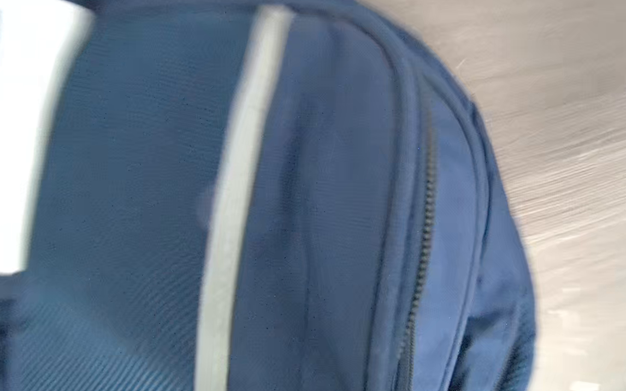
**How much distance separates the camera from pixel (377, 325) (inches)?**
3.7in

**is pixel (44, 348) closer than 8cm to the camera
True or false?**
false

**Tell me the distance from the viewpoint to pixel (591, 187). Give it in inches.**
12.1in

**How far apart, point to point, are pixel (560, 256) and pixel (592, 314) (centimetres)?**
6.2cm

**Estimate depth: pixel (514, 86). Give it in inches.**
12.0in

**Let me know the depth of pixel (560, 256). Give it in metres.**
0.299m

